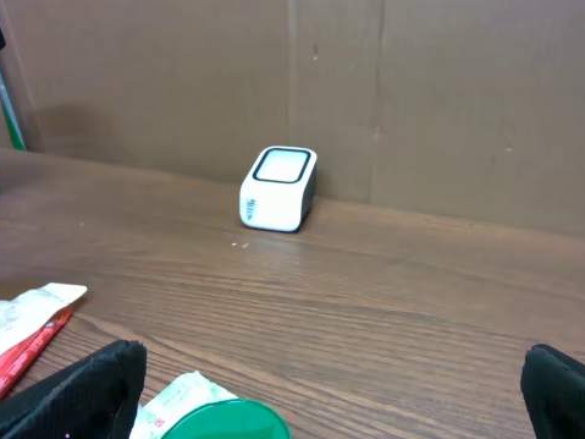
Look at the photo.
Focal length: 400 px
How far should you strafe to line up with the Pantree pouch, in cm? Leave out the unit. Count left as positive.
Answer:
+29.4
What's the depth of the Pantree pouch in this frame, in cm? Leave out the unit.
Answer:
35.2
